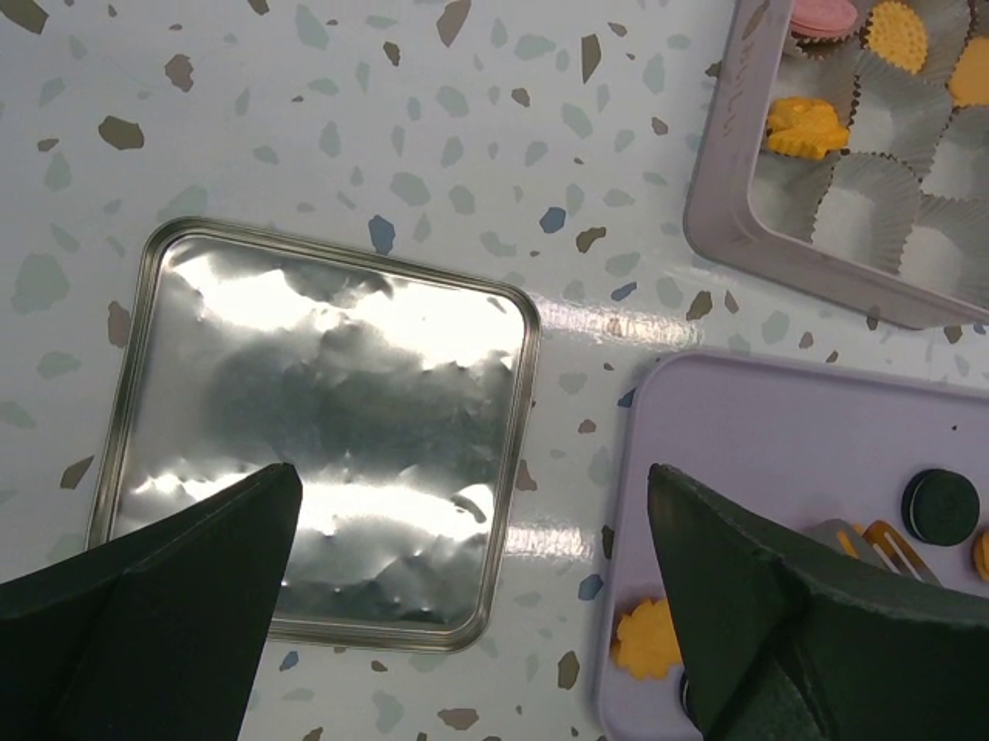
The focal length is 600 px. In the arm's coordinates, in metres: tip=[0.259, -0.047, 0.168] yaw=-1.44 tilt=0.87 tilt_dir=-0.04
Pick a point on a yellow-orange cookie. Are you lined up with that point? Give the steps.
Yellow-orange cookie: at (898, 34)
Spot straight below the gripper: (421, 429)
Offset right in the picture ≈ 0.266 m
Offset up in the picture ≈ 0.223 m
Picture right, in the arm's axes = (cos(yaw), sin(yaw)) = (cos(-1.44), sin(-1.44)) = (0.130, -0.991)
Picture up, in the arm's axes = (-sin(yaw), cos(yaw)) = (0.991, 0.130)
Move = offset right × picture right + offset up × picture up = 0.266 × (0.130, -0.991) + 0.223 × (0.991, 0.130) = (0.256, -0.235) m
Goal = tip + move = (0.259, -0.047) + (0.256, -0.235) = (0.515, -0.282) m
Length of the move = √(0.256² + (-0.235)²) = 0.348 m
Lined up (within 0.02 m)? 0.348 ≥ 0.02, so no
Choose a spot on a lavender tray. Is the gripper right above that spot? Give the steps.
Lavender tray: at (808, 446)
Spot straight below the gripper: (421, 429)
Offset right in the picture ≈ 0.224 m
Offset up in the picture ≈ -0.012 m
Picture right, in the arm's axes = (cos(yaw), sin(yaw)) = (cos(-1.44), sin(-1.44)) = (0.130, -0.991)
Picture up, in the arm's axes = (-sin(yaw), cos(yaw)) = (0.991, 0.130)
Move = offset right × picture right + offset up × picture up = 0.224 × (0.130, -0.991) + (-0.012) × (0.991, 0.130) = (0.017, -0.224) m
Goal = tip + move = (0.259, -0.047) + (0.017, -0.224) = (0.276, -0.271) m
Length of the move = √(0.017² + (-0.224)²) = 0.225 m
Lined up (within 0.02 m)? 0.225 ≥ 0.02, so no
